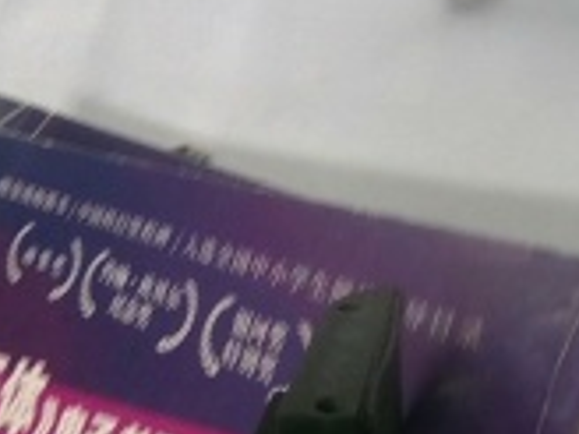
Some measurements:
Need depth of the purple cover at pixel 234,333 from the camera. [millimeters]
131 mm

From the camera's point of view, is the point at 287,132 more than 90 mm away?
yep

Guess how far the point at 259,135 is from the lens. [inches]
7.3 in

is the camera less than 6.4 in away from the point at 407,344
yep

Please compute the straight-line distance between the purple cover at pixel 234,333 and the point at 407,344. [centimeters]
3.8 cm

